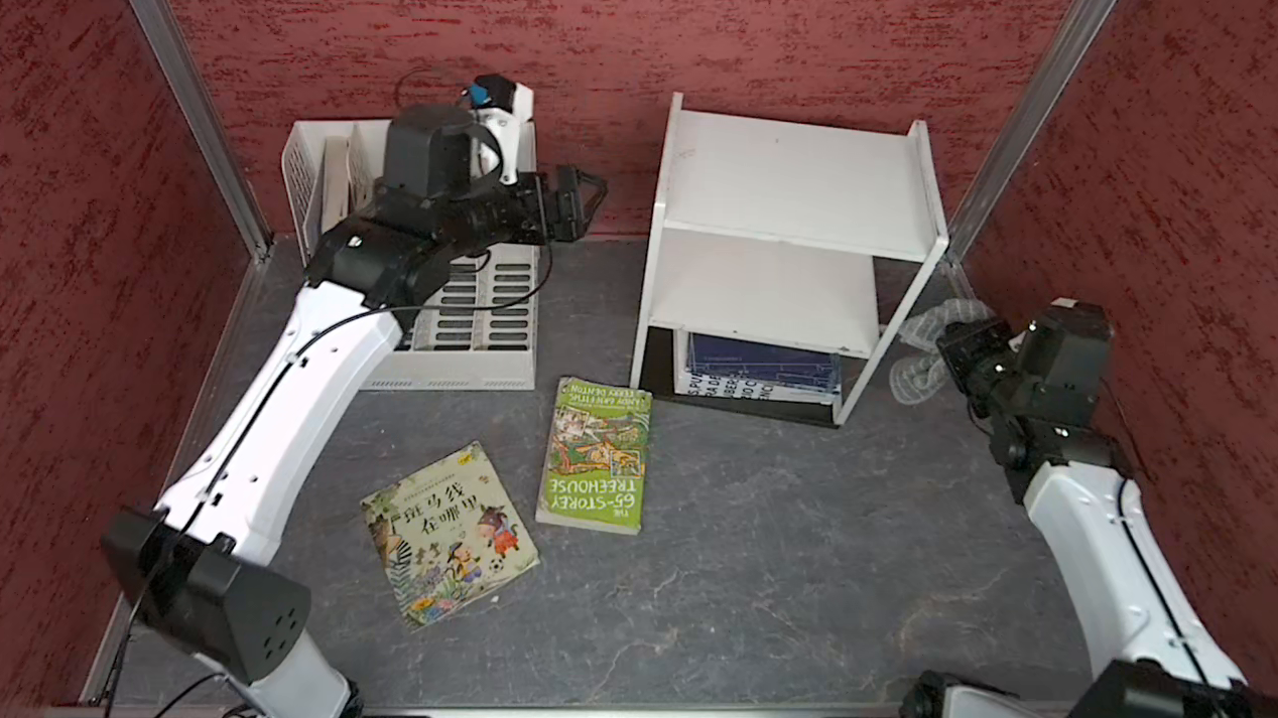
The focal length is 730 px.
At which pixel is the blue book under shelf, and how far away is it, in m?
(721, 365), 0.976 m
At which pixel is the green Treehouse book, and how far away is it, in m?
(596, 471), 0.934 m
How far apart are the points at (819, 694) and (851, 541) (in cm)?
18.9
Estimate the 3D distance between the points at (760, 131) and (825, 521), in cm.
49.6
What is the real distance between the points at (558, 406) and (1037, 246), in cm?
73.4
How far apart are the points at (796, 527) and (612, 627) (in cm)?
26.7
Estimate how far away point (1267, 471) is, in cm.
71.2
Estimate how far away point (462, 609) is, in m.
0.850
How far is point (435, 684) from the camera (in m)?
0.803
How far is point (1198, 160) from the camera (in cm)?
79.5
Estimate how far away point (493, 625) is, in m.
0.841
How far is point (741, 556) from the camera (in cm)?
89.7
